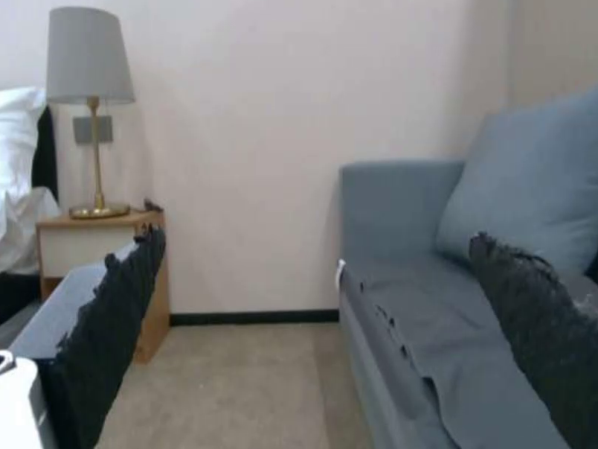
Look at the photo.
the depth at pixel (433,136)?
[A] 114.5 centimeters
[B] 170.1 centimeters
B
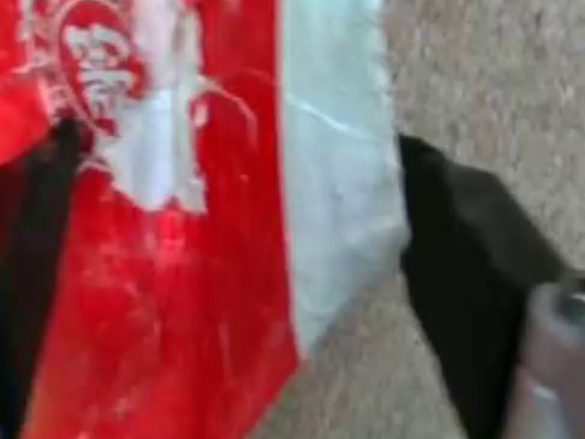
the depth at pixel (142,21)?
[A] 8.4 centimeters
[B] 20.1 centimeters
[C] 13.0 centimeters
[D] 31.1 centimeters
C
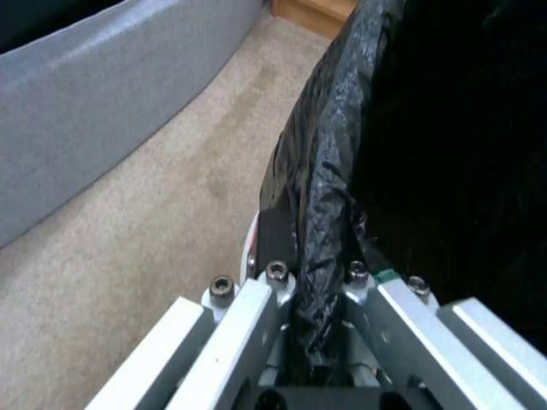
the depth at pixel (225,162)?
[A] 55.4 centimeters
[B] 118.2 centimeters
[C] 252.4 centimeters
A
